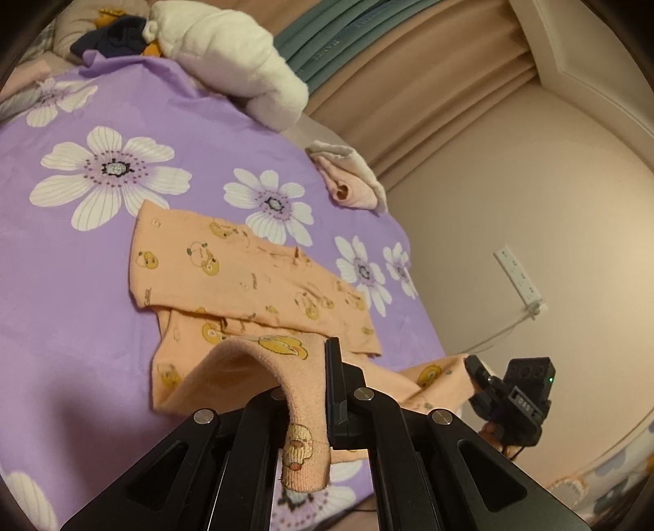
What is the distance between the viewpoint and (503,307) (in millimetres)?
991

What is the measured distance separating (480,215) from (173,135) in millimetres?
1447

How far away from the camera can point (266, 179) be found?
55.4cm

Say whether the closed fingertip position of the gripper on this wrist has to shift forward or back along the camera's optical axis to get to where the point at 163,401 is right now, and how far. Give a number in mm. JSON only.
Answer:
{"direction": "forward", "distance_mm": 29}

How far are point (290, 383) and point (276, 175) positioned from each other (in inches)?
23.46

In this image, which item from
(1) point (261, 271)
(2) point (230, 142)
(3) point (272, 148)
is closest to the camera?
(1) point (261, 271)

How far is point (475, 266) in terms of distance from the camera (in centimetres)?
115.7

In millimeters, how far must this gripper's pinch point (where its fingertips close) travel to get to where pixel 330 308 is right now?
307

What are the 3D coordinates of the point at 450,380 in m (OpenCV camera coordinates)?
(0.130, 0.104, 0.226)

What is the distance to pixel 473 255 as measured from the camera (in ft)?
3.874

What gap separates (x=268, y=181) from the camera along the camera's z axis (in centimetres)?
55.6

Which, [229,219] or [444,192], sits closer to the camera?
[229,219]

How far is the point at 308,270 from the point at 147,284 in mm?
289

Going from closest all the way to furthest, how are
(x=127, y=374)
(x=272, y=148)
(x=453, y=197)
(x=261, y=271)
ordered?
(x=127, y=374), (x=261, y=271), (x=272, y=148), (x=453, y=197)

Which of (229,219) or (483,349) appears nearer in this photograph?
(229,219)

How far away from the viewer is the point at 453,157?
1.419 meters

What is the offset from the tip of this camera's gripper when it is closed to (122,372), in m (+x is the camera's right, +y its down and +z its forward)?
(-0.166, 0.041, 0.016)

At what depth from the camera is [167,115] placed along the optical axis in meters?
0.367

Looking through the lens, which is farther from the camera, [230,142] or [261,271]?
[230,142]

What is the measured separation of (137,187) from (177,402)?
0.935 ft

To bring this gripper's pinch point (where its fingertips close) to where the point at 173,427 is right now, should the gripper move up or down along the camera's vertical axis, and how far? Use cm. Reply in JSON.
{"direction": "down", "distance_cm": 8.6}

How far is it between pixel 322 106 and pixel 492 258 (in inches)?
48.69

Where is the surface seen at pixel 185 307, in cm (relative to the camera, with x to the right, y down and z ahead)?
(-14.1, 2.7, 22.5)

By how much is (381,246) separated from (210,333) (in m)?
0.726

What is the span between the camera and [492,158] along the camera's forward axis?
120.6 centimetres

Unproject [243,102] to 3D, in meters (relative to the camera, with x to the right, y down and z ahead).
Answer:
(-0.210, -0.453, 0.502)

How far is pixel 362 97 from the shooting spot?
1162 mm
